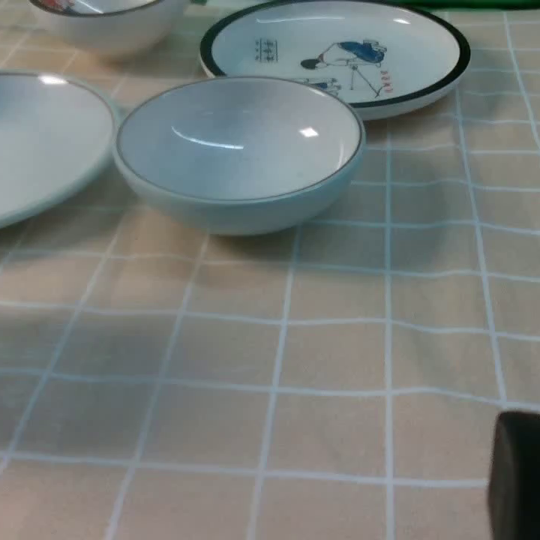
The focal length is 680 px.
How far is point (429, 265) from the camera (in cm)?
34.3
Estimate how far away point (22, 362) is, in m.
0.29
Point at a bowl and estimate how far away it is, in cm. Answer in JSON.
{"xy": [236, 150], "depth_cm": 40.0}
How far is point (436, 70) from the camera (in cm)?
47.6
